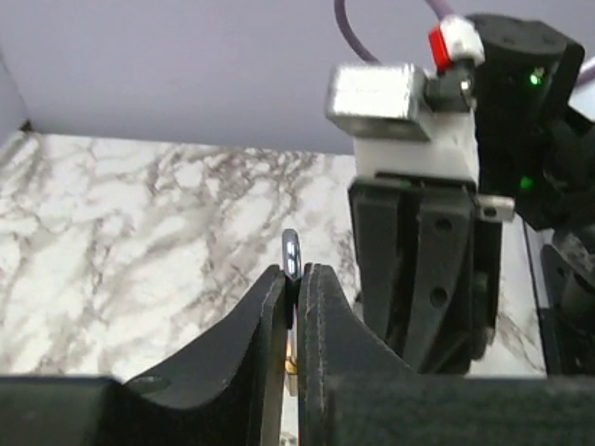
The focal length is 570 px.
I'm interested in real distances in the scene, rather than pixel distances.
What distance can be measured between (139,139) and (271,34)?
0.292 meters

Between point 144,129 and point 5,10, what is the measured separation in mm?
245

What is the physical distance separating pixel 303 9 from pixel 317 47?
0.174 feet

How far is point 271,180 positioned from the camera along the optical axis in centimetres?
75.9

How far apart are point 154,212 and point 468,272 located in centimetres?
53.1

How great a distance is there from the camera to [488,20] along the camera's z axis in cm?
30.3

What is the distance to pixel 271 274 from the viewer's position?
135 mm

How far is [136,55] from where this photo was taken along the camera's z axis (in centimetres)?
80.4

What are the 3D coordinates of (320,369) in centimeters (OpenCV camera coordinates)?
(0.3, 2.1, 8.1)

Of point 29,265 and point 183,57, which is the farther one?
point 183,57

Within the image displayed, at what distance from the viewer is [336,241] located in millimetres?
667

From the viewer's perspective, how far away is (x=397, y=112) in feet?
0.741

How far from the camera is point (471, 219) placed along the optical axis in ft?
0.811

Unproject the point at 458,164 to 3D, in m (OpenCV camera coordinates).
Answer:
(0.073, -0.027, 0.256)

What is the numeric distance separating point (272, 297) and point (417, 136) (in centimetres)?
15.3

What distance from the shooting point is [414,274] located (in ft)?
0.875

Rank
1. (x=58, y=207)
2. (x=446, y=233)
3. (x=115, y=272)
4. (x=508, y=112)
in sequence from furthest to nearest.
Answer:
(x=58, y=207)
(x=115, y=272)
(x=508, y=112)
(x=446, y=233)

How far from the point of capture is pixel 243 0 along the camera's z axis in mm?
720

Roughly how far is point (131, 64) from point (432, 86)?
0.677 metres

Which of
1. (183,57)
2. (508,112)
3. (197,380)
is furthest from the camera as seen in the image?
(183,57)

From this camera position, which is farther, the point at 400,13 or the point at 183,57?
the point at 183,57

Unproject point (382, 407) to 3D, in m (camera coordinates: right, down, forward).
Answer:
(0.005, 0.011, 0.033)

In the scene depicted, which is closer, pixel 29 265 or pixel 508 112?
pixel 508 112
